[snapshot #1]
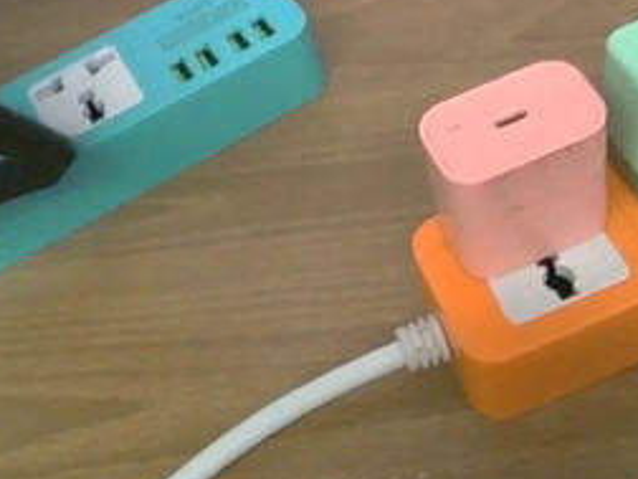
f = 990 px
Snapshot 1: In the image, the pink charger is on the right.
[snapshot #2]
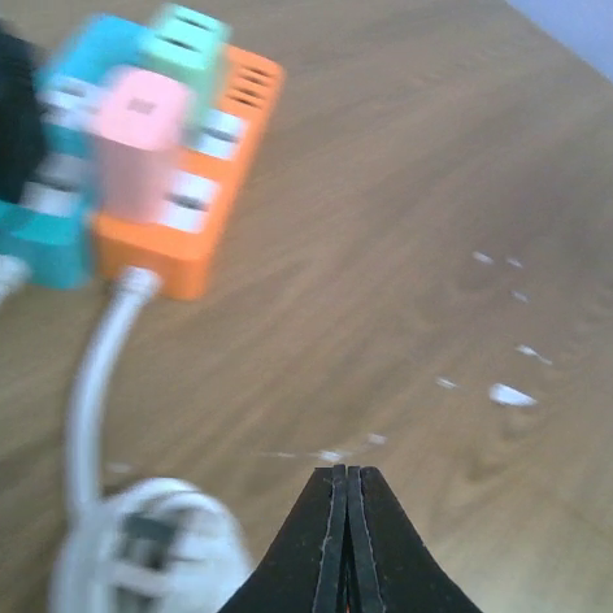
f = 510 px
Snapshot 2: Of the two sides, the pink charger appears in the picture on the left.
